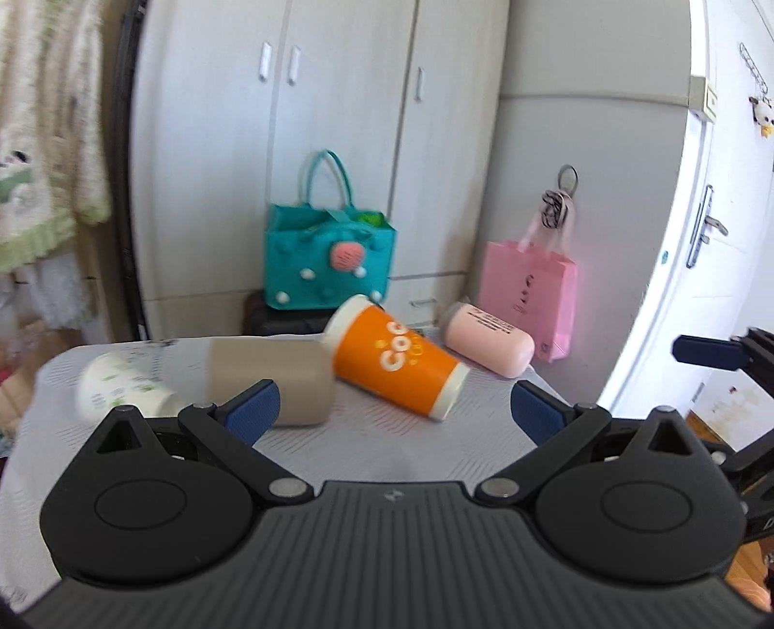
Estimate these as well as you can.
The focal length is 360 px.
Between the pink cup near (x=489, y=346) and the white table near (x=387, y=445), the lens is nearest to the white table.
Between the pink bag near (x=532, y=295) and the beige cup near (x=278, y=360), the lens is nearest to the beige cup.
Between the teal bag near (x=329, y=257) and the white patterned cup near (x=121, y=387), the lens is nearest to the white patterned cup.
The pink cup near (x=489, y=346) has a width of 61 mm.
